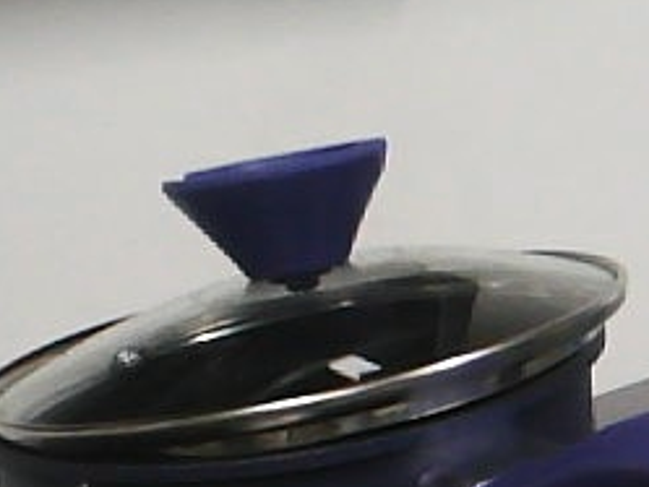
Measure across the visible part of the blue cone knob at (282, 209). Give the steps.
Actual size: about 3.3 cm
Opposite edges: (273, 157), (296, 283)
Size in the image = sqrt((296 - 273)^2 + (283 - 157)^2) = 128 px
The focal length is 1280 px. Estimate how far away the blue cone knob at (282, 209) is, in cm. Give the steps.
Distance = focal length * actual size / size in the image = 1280 * 3.3 / 128 = 33.0 cm
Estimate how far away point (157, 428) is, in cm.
26.8
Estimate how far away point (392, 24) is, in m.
0.636
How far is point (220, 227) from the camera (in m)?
0.321
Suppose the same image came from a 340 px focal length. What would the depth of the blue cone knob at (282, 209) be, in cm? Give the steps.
Distance = focal length * actual size / size in the image = 340 * 3.3 / 128 = 8.8 cm
